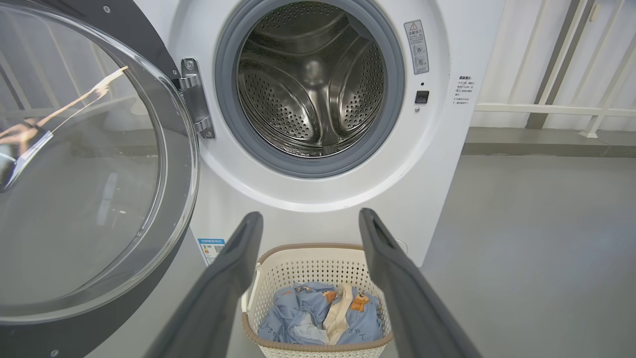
Of the cream basket at pixel (308, 261) and the surface at (230, 124), the one farther from the camera is the cream basket at pixel (308, 261).
As far as I can tell, the white washing machine at pixel (447, 60) is 382mm from the camera.
Looking through the camera, the light blue clothes at pixel (318, 318) are about 510mm away.
